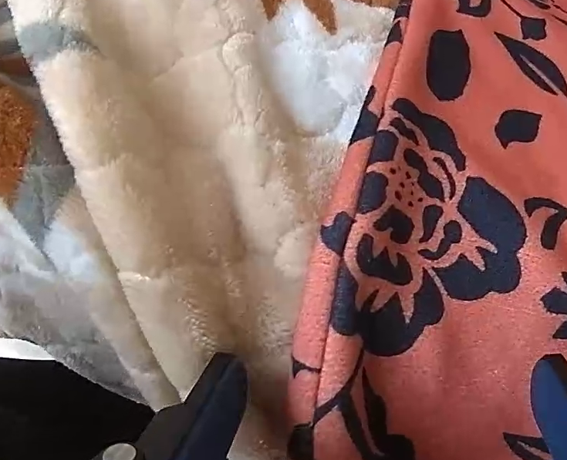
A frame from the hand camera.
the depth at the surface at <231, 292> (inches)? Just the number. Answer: 4
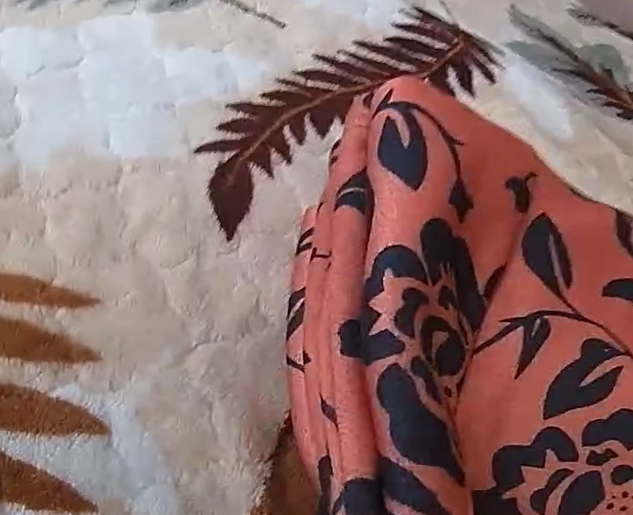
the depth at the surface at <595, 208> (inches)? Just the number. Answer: 7
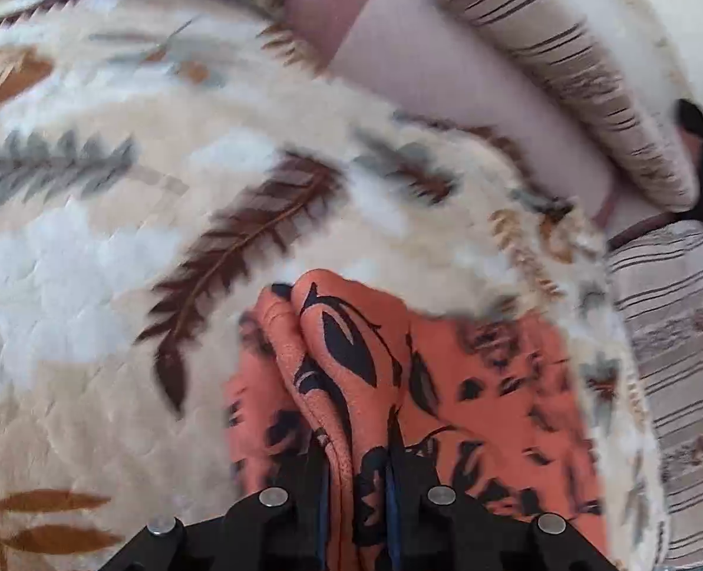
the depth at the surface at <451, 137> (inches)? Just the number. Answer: 19
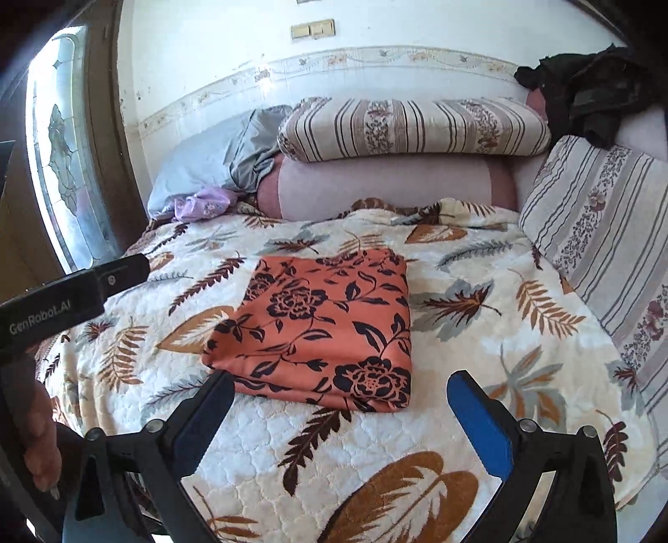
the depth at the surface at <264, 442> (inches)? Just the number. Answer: 9
